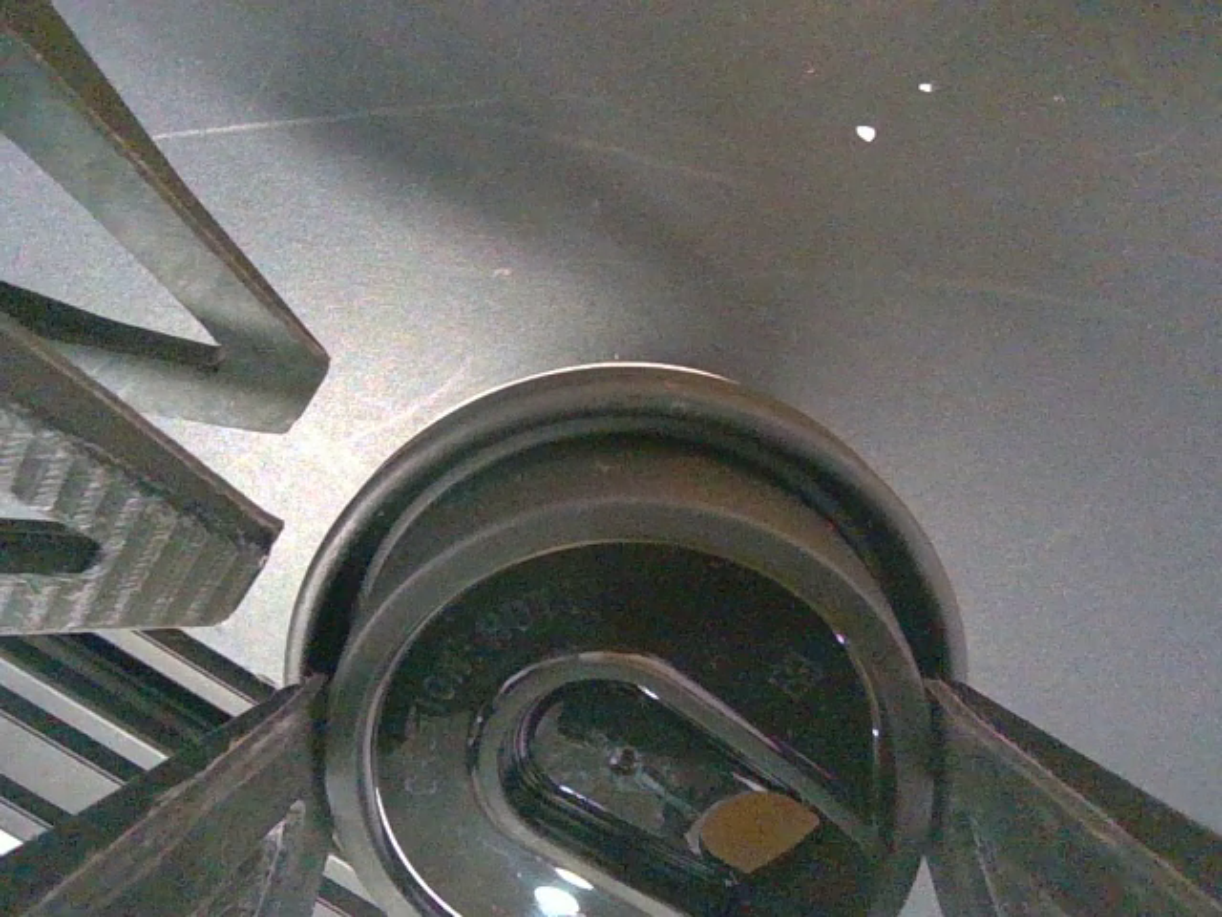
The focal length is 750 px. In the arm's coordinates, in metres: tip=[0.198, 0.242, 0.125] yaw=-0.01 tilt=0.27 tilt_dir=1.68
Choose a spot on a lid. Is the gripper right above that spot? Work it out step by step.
Lid: at (631, 575)
Going straight down, the gripper lands at: (625, 721)
Error right in the picture ≈ 0.001 m
Error up in the picture ≈ 0.024 m
Picture right, in the arm's axes = (cos(yaw), sin(yaw)) = (cos(-0.01), sin(-0.01)) = (1.000, -0.010)
Picture up, in the arm's axes = (-sin(yaw), cos(yaw)) = (0.010, 1.000)
Move = error right × picture right + error up × picture up = 0.001 × (1.000, -0.010) + 0.024 × (0.010, 1.000) = (0.001, 0.024) m
Goal = tip + move = (0.198, 0.242) + (0.001, 0.024) = (0.199, 0.266) m
Distance to move = √(0.001² + 0.024²) = 0.024 m
Lined up (within 0.02 m)? 0.024 ≥ 0.02, so no
